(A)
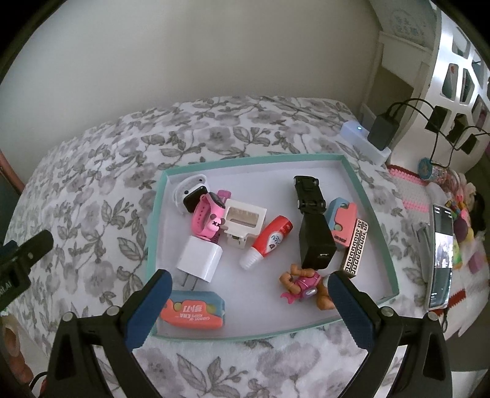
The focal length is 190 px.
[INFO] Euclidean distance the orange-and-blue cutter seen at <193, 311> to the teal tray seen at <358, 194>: 27 cm
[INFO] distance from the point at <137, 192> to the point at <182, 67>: 38 cm
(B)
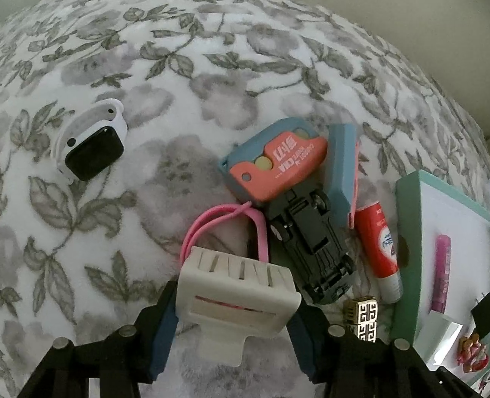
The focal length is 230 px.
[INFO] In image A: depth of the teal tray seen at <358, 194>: 25 cm
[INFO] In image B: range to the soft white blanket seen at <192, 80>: 17 cm
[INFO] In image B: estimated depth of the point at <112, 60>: 16 cm
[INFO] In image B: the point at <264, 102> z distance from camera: 17 cm
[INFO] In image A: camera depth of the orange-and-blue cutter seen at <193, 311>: 17 cm
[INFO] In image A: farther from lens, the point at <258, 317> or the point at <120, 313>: The point at <258, 317>
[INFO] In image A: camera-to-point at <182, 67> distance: 38 cm
